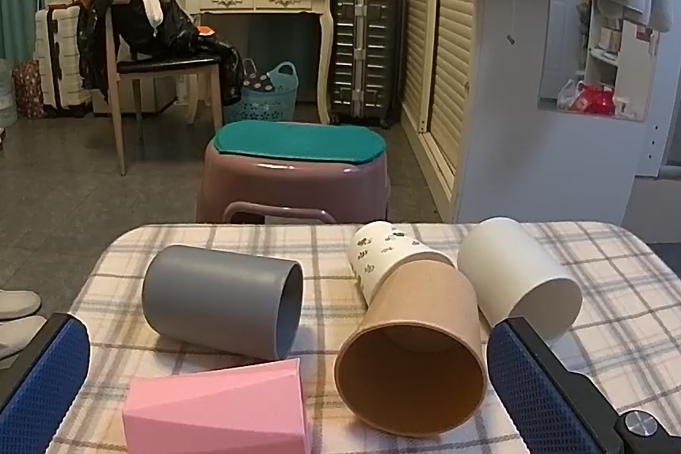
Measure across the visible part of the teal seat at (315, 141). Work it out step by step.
Real span: about 31.3 cm
Endpoints: (215, 136), (385, 146)
Span in pixels = sqrt((385 - 215)^2 + (146 - 136)^2) = 170 px
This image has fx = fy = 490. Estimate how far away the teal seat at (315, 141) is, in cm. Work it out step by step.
Distance = focal length * real span / span in pixels = 490 * 31.3 / 170 = 90.2 cm
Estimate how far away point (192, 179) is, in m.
1.893
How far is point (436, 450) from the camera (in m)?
0.254
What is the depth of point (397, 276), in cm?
31.2
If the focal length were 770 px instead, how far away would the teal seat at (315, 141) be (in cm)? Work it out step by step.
Distance = focal length * real span / span in pixels = 770 * 31.3 / 170 = 141.8 cm
